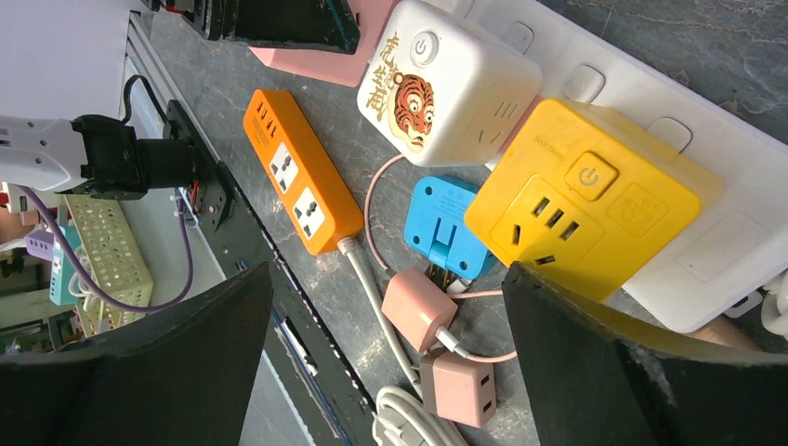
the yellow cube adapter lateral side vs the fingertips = right
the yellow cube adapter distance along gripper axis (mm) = 7
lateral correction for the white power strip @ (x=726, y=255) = right
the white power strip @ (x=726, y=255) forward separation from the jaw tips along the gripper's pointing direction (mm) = 7
